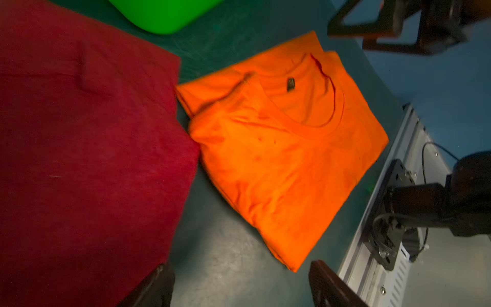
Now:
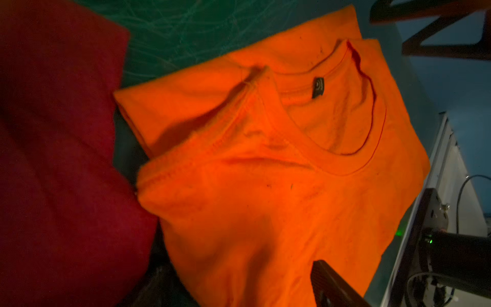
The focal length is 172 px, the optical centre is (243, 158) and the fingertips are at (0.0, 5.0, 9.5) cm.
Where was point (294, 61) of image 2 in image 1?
[273, 68]
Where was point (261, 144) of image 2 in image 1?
[254, 115]
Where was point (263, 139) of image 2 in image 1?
[254, 113]
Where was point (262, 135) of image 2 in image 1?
[254, 110]
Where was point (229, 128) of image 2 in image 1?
[234, 103]
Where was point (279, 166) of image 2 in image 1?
[266, 128]
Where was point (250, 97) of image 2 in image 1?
[245, 88]
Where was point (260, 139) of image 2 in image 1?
[253, 112]
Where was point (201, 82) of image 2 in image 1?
[217, 81]
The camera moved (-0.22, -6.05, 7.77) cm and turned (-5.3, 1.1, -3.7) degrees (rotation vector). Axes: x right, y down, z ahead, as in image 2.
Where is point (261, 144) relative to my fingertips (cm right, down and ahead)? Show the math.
In image 1: (254, 115)
Lens distortion: small, but non-square pixels can throw off triangulation
Depth ≈ 11.5 cm
Right of the camera = (x - centre x) · depth / focal length = (261 - 243) · 11.5 / 172 = 1.2 cm
Down from the camera = (y - centre y) · depth / focal length = (144 - 158) · 11.5 / 172 = -0.9 cm
Offset = (right, down, depth) - fingertips = (1.2, -0.9, 11.5) - (0.0, 5.0, 9.5) = (1.2, -5.9, 2.0) cm
Would closing now pinch that exact spot? no
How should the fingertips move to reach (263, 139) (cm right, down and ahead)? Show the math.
In image 1: (254, 113)
Lens distortion: small, but non-square pixels can throw off triangulation
Depth ≈ 11.5 cm
Right of the camera = (x - centre x) · depth / focal length = (263 - 243) · 11.5 / 172 = 1.3 cm
Down from the camera = (y - centre y) · depth / focal length = (139 - 158) · 11.5 / 172 = -1.3 cm
Offset = (right, down, depth) - fingertips = (1.3, -1.3, 11.5) - (0.0, 5.0, 9.5) = (1.3, -6.3, 2.0) cm
Would closing now pinch that exact spot? no
